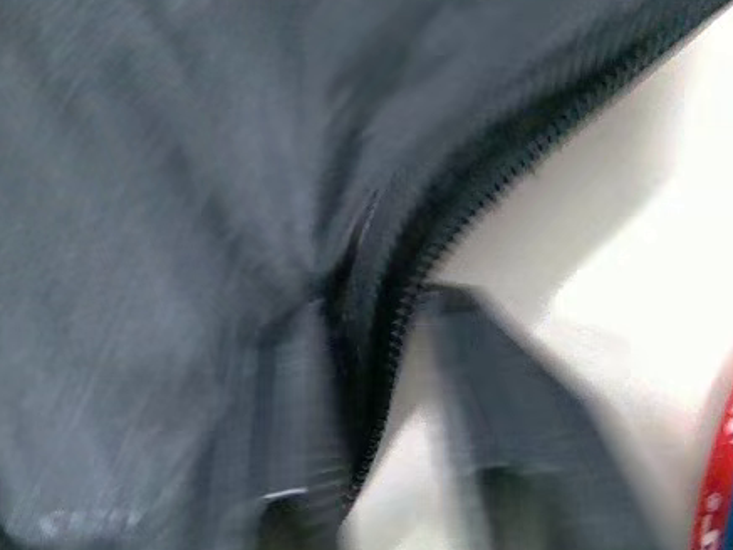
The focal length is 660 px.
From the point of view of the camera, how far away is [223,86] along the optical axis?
105 mm

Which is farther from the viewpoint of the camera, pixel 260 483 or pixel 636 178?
pixel 636 178

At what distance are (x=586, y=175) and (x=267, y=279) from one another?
54 mm

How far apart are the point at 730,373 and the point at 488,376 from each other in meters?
0.055

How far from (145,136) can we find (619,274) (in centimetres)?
7.9

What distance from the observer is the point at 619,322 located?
108 mm

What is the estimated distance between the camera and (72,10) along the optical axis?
4.29 inches

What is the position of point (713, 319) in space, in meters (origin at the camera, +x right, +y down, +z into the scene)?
(0.055, 0.007, 0.110)

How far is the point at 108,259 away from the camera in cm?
10.4

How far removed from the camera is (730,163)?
0.113 meters

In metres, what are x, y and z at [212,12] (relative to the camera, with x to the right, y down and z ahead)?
(-0.025, -0.043, 0.106)

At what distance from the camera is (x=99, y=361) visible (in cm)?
10.2

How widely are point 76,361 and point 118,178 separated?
0.100 feet

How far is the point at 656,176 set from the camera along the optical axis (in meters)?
0.112

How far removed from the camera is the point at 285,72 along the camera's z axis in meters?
0.103

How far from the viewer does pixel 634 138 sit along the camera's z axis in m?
0.112

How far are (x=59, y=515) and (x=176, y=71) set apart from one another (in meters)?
0.074

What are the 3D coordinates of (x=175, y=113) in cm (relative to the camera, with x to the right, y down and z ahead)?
(-3.1, -2.6, 10.6)

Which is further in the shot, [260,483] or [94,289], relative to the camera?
[94,289]

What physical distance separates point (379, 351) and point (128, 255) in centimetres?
4.4

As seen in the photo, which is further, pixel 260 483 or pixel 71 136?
pixel 71 136
